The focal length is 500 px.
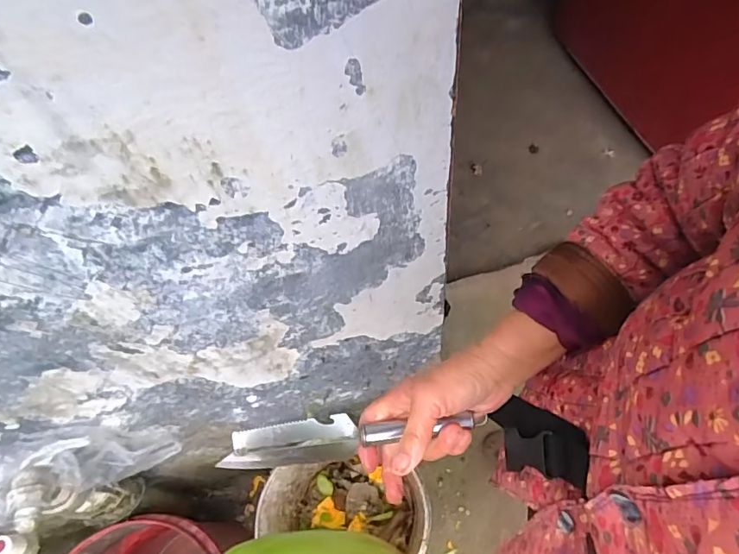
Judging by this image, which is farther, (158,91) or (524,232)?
(524,232)

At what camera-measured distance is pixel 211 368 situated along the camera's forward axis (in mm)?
714

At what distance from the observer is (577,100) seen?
5.206 feet

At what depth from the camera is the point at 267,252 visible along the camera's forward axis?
522 mm

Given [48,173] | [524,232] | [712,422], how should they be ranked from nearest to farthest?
1. [712,422]
2. [48,173]
3. [524,232]

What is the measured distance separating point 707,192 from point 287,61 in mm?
289

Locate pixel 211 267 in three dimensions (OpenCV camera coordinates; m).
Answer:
(-0.157, -0.009, 0.518)

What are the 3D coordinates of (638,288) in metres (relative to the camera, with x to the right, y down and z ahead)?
(0.212, 0.009, 0.374)

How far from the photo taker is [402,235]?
57.1 cm

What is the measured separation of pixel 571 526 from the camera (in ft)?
1.13

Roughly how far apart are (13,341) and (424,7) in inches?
19.57

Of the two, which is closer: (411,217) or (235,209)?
(235,209)

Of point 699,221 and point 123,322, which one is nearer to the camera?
point 699,221

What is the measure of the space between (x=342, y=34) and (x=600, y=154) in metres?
1.34

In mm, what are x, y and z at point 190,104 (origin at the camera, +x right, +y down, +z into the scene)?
(-119, -116, 351)

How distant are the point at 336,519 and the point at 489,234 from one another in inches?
32.34

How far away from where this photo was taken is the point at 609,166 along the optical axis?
1.44 meters

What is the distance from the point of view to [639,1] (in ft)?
3.98

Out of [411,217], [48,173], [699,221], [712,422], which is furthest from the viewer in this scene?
[411,217]

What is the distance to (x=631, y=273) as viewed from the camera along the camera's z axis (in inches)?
14.57

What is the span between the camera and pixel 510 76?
65.22 inches

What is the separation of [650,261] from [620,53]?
1337 millimetres

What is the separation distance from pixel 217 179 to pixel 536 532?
37.4 centimetres
